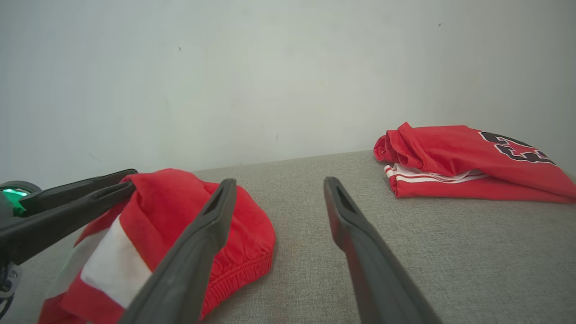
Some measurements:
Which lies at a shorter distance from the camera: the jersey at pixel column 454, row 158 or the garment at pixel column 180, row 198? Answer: The garment
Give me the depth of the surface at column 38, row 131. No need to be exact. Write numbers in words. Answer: Sixty-two centimetres
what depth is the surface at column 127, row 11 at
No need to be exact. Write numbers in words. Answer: Forty-seven centimetres
